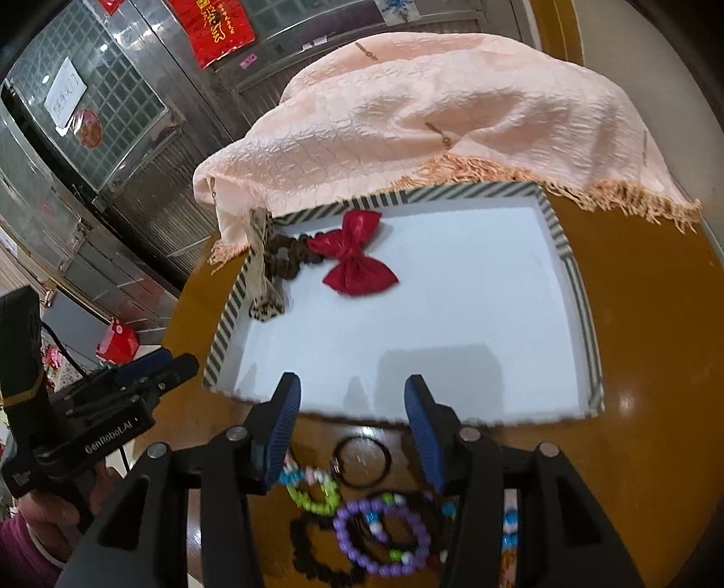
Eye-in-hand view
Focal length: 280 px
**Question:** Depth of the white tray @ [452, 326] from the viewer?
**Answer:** Around 21.5 centimetres.

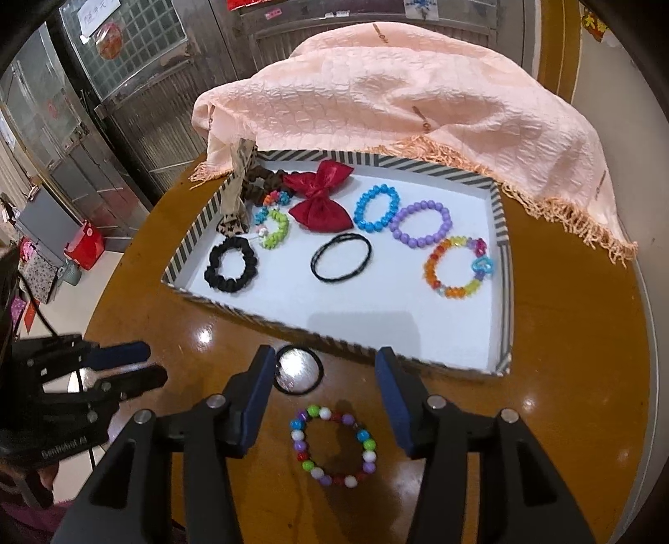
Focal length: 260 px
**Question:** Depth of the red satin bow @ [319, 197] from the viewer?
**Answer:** Around 27.5 centimetres.

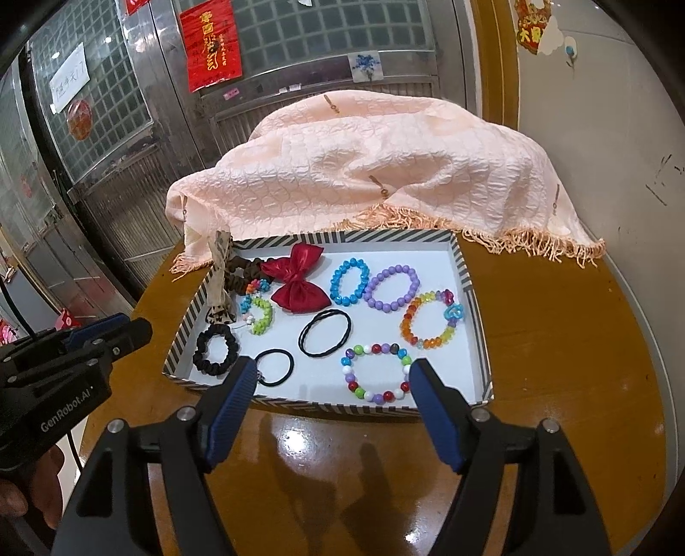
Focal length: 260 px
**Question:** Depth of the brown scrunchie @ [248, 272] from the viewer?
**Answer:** Around 34.5 centimetres.

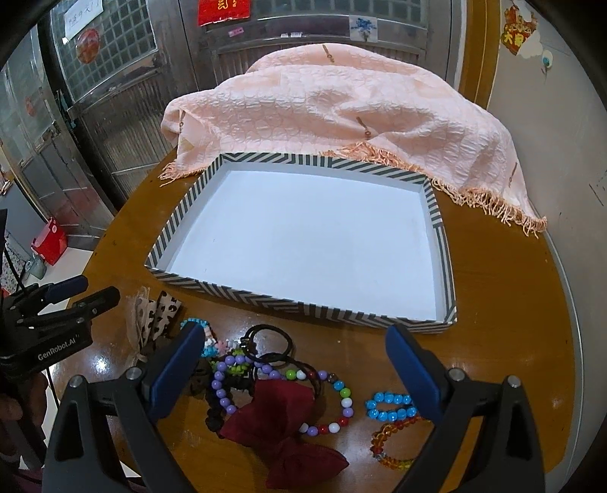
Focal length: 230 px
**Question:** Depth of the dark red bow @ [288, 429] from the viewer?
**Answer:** Around 14.4 centimetres.

